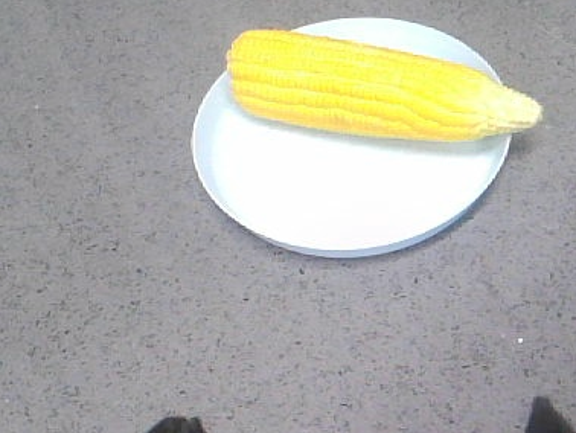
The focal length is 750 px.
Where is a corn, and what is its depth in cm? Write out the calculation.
Position in the image: (352, 87)
Edge pixels: (227, 67), (539, 118)
Size in pixels = sqrt((539 - 227)**2 + (118 - 67)**2) = 316 px
Physical size ~ 17.7 cm
Distance = focal length * physical size / size in pixels = 750 * 17.7 / 316 = 42.0 cm
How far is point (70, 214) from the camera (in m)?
0.430
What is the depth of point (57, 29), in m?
0.524
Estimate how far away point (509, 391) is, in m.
0.351
